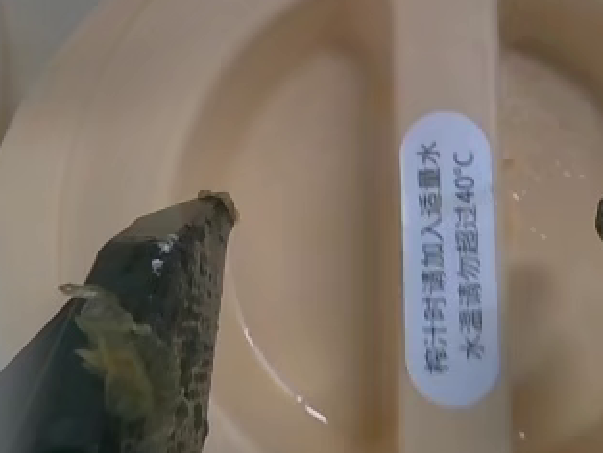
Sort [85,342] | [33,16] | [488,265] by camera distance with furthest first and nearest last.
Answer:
[33,16] > [488,265] > [85,342]

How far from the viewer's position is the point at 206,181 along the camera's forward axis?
11.5 centimetres

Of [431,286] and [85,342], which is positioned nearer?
[85,342]

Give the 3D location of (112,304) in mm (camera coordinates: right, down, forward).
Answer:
(-18, 7, 74)

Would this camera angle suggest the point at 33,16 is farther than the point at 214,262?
Yes

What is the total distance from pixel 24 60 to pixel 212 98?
44 millimetres

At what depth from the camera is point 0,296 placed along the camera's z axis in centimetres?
11.5

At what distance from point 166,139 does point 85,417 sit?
0.057 m

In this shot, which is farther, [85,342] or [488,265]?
[488,265]

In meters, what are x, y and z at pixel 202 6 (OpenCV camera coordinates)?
(-0.015, -0.034, 0.116)

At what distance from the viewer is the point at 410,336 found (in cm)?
10.1

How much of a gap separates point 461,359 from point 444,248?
0.048 ft

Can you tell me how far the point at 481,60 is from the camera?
0.106 m

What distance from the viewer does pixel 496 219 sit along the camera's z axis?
10.0cm

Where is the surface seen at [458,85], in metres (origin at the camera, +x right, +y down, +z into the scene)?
(0.022, -0.020, 0.106)

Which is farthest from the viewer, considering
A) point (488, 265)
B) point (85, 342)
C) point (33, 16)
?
point (33, 16)

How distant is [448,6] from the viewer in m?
0.109

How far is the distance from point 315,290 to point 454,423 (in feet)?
0.089

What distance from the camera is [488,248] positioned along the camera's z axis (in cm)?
10.0

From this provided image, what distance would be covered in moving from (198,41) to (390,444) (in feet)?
0.213

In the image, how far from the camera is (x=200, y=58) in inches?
4.52

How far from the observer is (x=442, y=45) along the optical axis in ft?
0.353

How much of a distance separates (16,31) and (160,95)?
0.041 m
